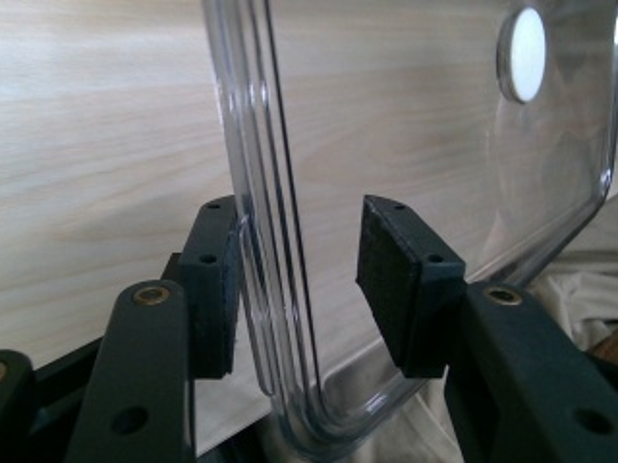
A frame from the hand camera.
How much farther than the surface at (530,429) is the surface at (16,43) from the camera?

2.0in.

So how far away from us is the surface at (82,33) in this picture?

4.5in.

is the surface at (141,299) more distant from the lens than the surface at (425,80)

No.

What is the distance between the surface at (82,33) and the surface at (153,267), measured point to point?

2.8in.

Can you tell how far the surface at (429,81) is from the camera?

8.1in.

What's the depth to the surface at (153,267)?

4.4in.

